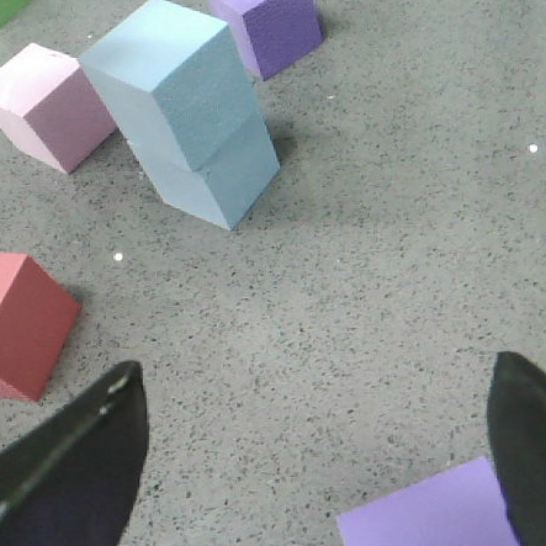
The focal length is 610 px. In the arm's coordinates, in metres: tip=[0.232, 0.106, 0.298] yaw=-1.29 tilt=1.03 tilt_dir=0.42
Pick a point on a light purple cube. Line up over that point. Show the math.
Light purple cube: pixel (456, 508)
Where the gripper would land: (417, 542)
Offset right in the image: about 0.014 m
Offset up in the image: about 0.010 m
Image right, in the arm's axes = (cos(yaw), sin(yaw)) = (cos(-1.29), sin(-1.29)) = (0.277, -0.961)
Image up, in the arm's axes = (-sin(yaw), cos(yaw)) = (0.961, 0.277)
Move = offset right * image right + offset up * image up = 0.014 * (0.277, -0.961) + 0.010 * (0.961, 0.277) = (0.013, -0.011) m
New position = tip + move = (0.232, 0.106) + (0.013, -0.011) = (0.245, 0.095) m
Distance to move = sqrt(0.013^2 + (-0.011)^2) = 0.017 m
Already lined up (within 0.02 m)? 0.017 < 0.02, so yes
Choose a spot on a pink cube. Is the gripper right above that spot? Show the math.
Pink cube: pixel (40, 96)
Where the gripper would land: (417, 542)
Offset right in the image: about -0.223 m
Offset up in the image: about 0.281 m
Image right, in the arm's axes = (cos(yaw), sin(yaw)) = (cos(-1.29), sin(-1.29)) = (0.277, -0.961)
Image up, in the arm's axes = (-sin(yaw), cos(yaw)) = (0.961, 0.277)
Move = offset right * image right + offset up * image up = -0.223 * (0.277, -0.961) + 0.281 * (0.961, 0.277) = (0.208, 0.292) m
New position = tip + move = (0.232, 0.106) + (0.208, 0.292) = (0.440, 0.398) m
Distance to move = sqrt(0.208^2 + 0.292^2) = 0.359 m
Lined up (within 0.02 m)? 0.359 >= 0.02, so no
